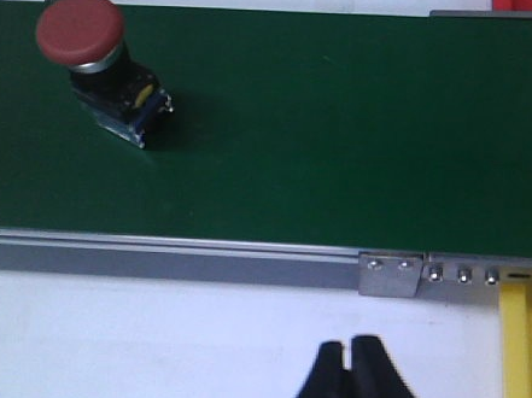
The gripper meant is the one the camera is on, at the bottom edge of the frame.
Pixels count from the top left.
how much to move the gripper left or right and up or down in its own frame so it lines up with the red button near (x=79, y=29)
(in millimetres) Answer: Left by 120 millimetres, up by 58 millimetres
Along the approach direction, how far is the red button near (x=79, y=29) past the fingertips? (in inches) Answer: 6.9 inches
